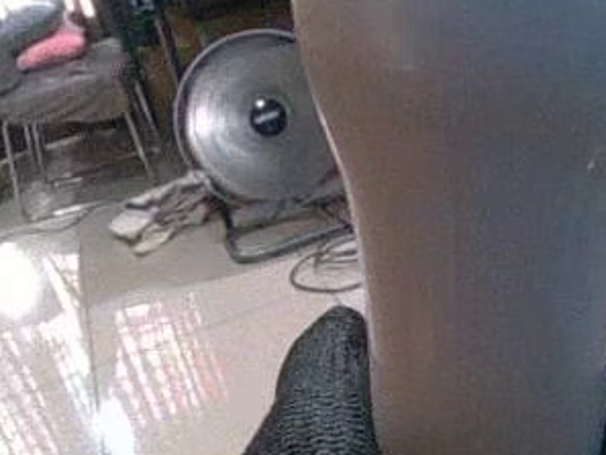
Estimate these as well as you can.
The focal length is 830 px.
What's the camera's distance to point (551, 282)?
A) 5.6 cm
B) 9.6 cm
A
I'd like the distance from the camera to point (439, 298).
A) 2.0 cm
B) 9.8 cm
C) 5.8 cm
D) 3.4 cm
C
Please tell me the depth of point (270, 427) as seen from the camera.
A) 4.4 cm
B) 6.9 cm
C) 17.3 cm
D) 10.9 cm
B
Give me the depth of point (445, 398).
A) 6.1 cm
B) 3.6 cm
A
